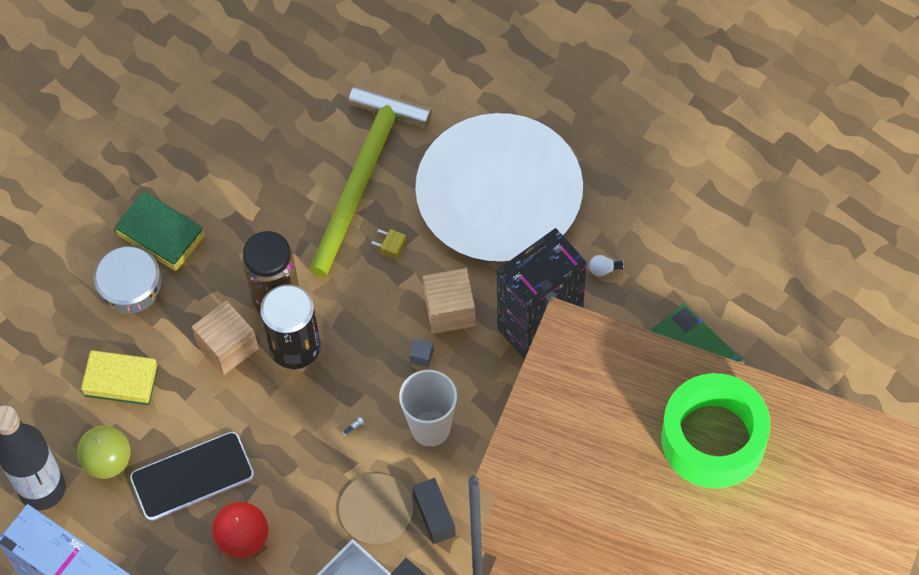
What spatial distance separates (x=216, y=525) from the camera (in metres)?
2.712

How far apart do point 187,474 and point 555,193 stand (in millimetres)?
608

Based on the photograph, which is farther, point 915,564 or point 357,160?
point 357,160

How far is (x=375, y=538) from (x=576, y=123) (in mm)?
642

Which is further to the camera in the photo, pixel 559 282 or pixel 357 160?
pixel 357 160

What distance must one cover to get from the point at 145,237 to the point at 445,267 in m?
0.393

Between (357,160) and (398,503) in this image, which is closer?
(398,503)

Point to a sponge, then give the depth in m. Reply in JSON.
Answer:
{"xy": [159, 231], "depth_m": 2.917}

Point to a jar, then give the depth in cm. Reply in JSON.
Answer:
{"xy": [268, 264], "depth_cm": 277.3}

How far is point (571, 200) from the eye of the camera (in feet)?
9.624

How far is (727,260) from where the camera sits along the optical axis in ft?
9.548

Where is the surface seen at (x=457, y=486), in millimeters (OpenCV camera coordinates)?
(-2, 247, 2783)

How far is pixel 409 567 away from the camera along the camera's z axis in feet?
8.300

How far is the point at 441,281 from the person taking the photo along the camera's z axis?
2.842 metres

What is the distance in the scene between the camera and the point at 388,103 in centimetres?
299.2

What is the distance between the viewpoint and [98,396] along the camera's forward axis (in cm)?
283.7

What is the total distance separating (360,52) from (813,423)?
98.6 cm

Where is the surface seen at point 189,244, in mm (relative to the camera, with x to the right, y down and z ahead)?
(-352, -56, 2909)

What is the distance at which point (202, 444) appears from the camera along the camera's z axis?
2.805 m
